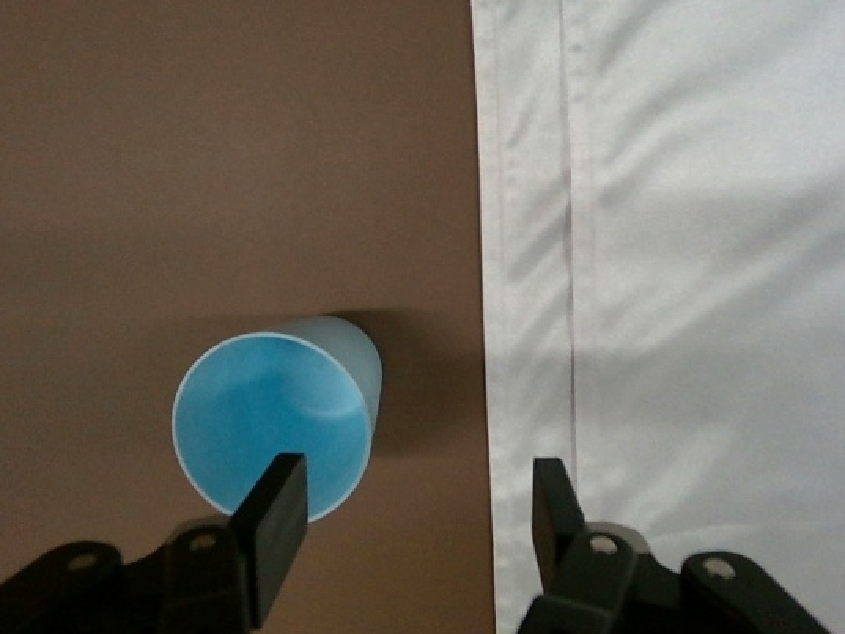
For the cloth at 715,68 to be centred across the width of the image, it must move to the left.
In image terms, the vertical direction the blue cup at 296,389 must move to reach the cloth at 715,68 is up.
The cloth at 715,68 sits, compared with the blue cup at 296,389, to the right in the photo.
